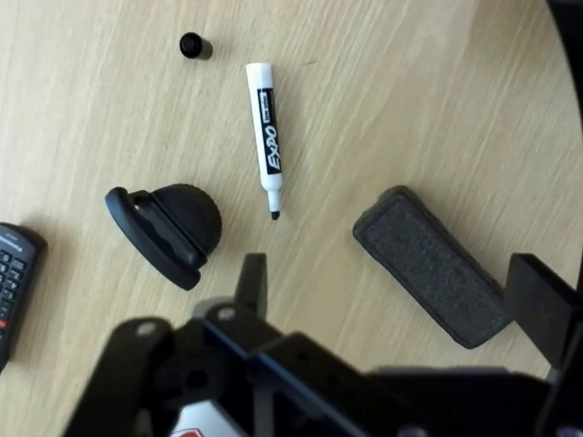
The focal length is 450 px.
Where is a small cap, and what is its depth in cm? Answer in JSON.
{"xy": [194, 46], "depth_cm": 32.1}
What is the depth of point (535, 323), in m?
0.14
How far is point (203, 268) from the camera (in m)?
0.39
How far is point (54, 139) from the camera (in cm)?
38.8
